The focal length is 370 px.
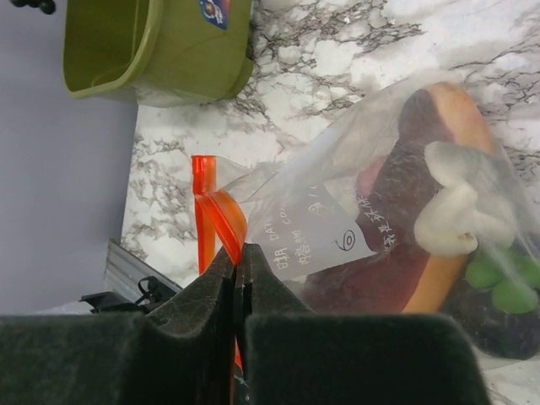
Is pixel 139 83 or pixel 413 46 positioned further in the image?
pixel 139 83

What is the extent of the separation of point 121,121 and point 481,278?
70.4cm

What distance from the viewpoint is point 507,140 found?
298mm

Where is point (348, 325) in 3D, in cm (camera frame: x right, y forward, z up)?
(0.7, 3.4, -1.1)

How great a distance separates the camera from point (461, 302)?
0.793 ft

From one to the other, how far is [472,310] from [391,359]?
24.7 cm

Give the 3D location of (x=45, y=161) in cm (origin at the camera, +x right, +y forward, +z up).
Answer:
(-41.4, 65.8, 7.6)

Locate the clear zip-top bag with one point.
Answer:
(405, 210)

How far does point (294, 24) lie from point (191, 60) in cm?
13.5

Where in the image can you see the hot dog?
[397, 187]

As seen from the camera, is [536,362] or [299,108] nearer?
[536,362]

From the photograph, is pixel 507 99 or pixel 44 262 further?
pixel 44 262

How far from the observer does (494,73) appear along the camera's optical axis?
0.306 m

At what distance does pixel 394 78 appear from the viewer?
36.4 centimetres

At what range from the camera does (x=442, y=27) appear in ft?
1.098

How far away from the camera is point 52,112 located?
648mm

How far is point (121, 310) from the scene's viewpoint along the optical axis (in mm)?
500

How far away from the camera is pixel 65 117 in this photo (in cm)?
66.5

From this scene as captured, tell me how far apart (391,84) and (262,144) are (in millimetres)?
187
